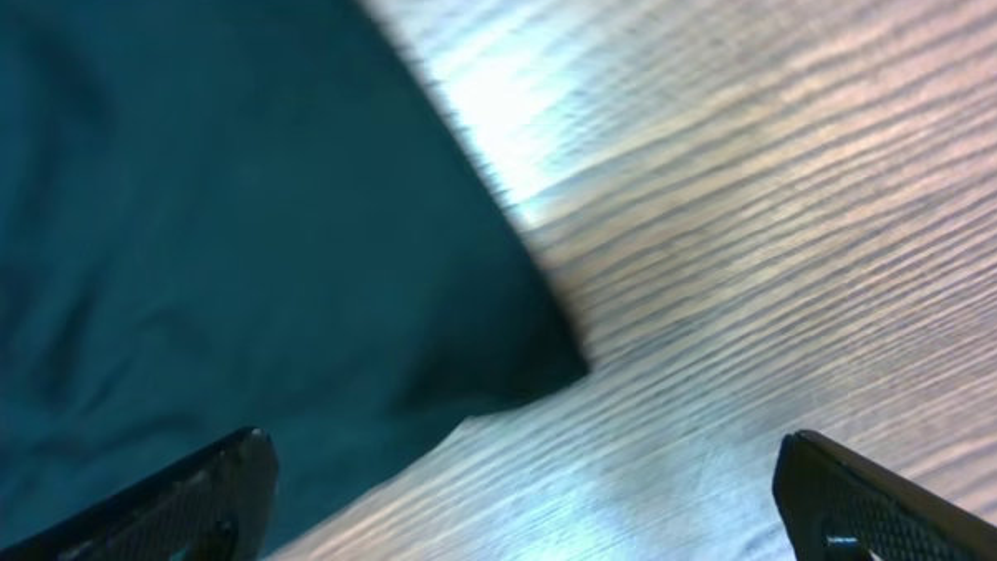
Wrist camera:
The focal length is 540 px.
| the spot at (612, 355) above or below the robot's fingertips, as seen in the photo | above |
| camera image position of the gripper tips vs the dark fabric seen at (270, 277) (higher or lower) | lower |
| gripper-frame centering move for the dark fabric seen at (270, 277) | 10.2 centimetres left and 2.3 centimetres down |
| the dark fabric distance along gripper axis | 11.9 centimetres |
